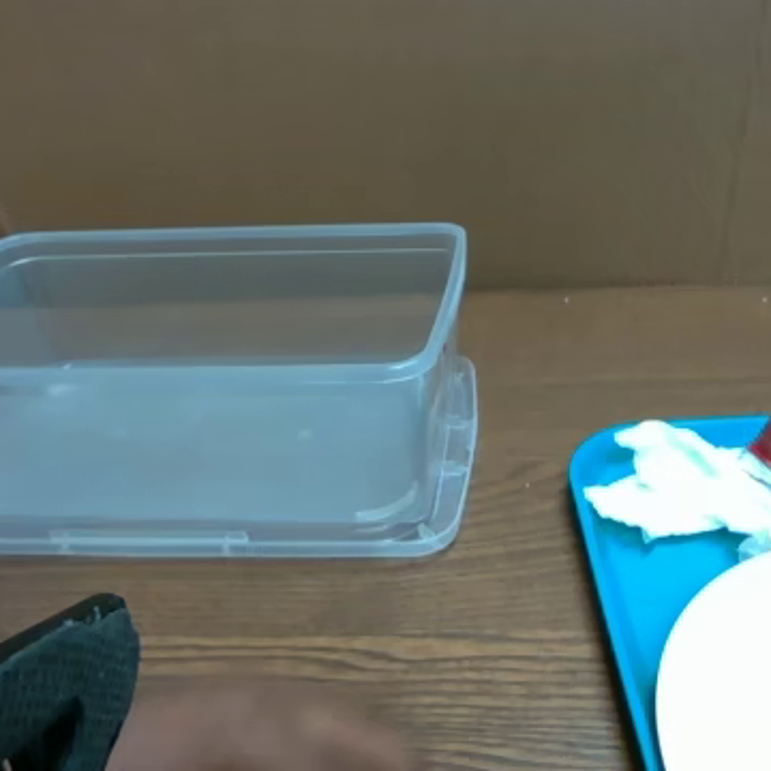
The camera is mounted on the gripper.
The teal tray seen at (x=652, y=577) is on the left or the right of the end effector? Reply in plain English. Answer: Looks like right.
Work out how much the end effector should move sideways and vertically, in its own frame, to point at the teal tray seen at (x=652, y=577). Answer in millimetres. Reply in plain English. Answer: Move the gripper 81 mm to the right and 143 mm down.
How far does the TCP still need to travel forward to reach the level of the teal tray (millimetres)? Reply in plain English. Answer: The teal tray is 174 mm ahead.
